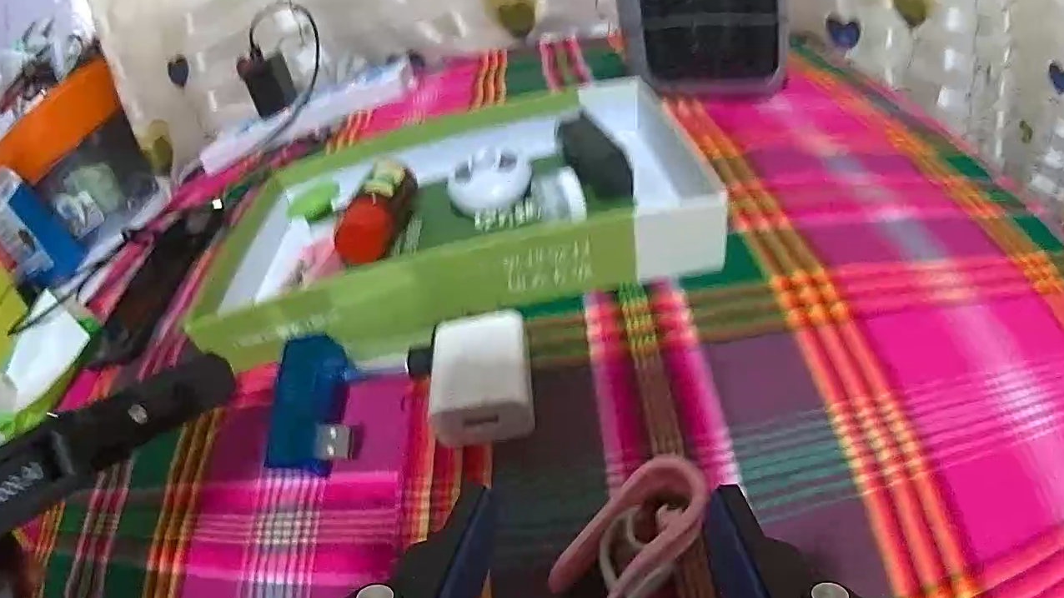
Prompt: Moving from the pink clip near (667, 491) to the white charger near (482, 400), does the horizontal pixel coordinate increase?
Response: no

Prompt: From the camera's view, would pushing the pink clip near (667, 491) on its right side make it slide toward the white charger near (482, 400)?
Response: yes

